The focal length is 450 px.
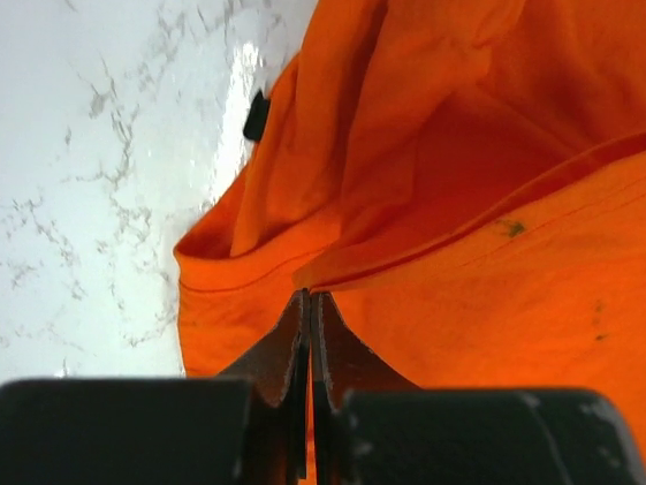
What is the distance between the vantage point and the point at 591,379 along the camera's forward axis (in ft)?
0.82

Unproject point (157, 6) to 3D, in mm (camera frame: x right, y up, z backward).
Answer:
(-66, 94, -177)

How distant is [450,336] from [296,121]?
0.460ft

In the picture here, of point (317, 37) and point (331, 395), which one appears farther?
point (317, 37)

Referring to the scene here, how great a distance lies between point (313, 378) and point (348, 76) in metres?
0.12

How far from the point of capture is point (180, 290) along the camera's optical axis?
0.21 m

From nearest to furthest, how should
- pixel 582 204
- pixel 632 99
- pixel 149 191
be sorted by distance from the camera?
pixel 582 204
pixel 632 99
pixel 149 191

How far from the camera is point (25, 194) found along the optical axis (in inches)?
8.30

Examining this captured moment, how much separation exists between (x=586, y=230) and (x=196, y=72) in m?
0.16

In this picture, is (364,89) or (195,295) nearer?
(364,89)

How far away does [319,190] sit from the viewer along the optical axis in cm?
19.9

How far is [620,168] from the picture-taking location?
0.453 feet

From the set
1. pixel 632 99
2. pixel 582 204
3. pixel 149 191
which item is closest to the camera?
pixel 582 204

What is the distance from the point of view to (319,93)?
0.17 metres

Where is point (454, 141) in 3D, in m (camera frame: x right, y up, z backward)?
(0.054, 0.041, -0.185)

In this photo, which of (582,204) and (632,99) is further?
(632,99)

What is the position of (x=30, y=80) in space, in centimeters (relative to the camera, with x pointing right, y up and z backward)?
(-12.5, 6.9, -18.9)

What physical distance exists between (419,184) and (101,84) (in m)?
0.14

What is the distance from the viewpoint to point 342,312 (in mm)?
234

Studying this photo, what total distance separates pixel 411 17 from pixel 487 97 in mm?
61

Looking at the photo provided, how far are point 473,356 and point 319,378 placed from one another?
191 mm

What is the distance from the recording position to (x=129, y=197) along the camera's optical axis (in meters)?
0.21

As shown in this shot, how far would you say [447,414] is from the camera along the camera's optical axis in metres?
0.03
